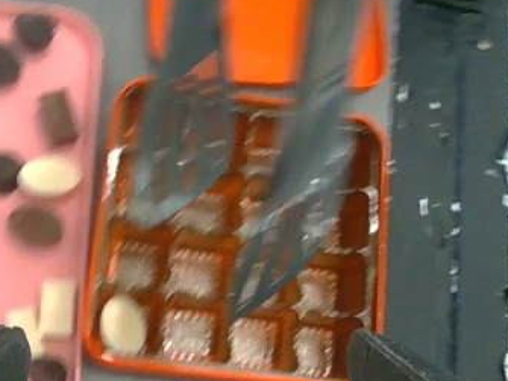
- Suppose the image is mirrored across its horizontal midline. Is the orange gridded box located at (173, 267) then right or left of centre?
= left
- Which side should I shove the orange gridded box located at (173, 267) from, left or right, so it slides out of the frame across the closer side edge?
= right
